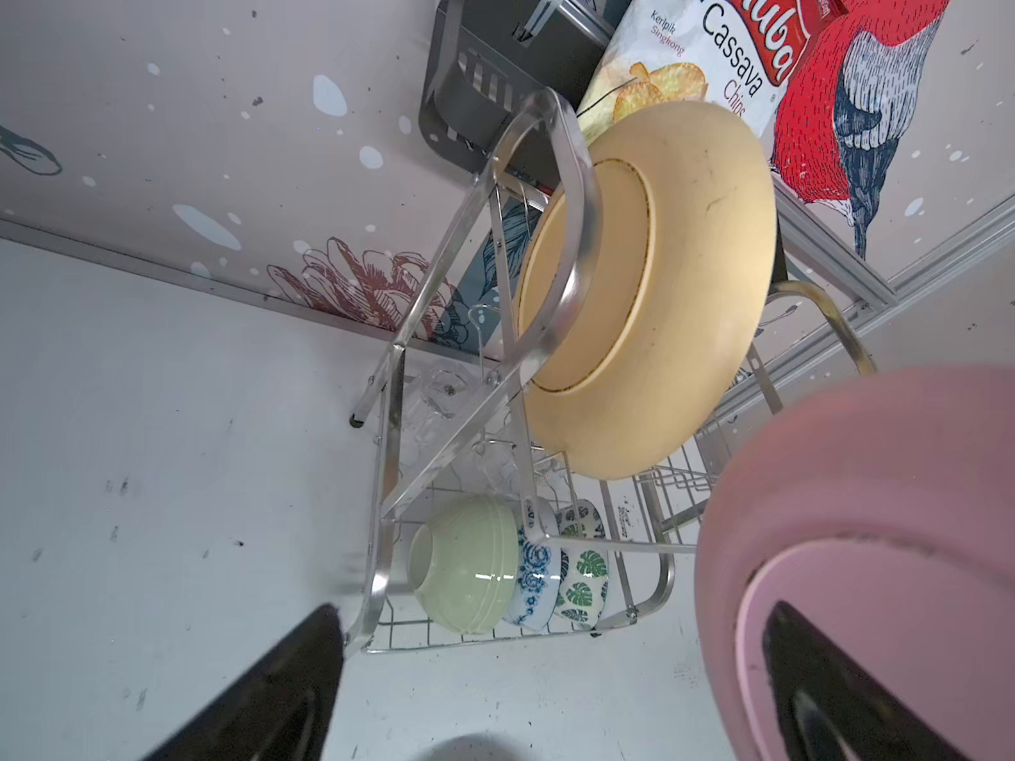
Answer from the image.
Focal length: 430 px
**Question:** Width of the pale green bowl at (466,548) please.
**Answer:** 93 mm.

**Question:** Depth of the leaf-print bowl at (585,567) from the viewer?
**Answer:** 414 mm.

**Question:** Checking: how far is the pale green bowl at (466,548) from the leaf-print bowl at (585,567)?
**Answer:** 124 mm.

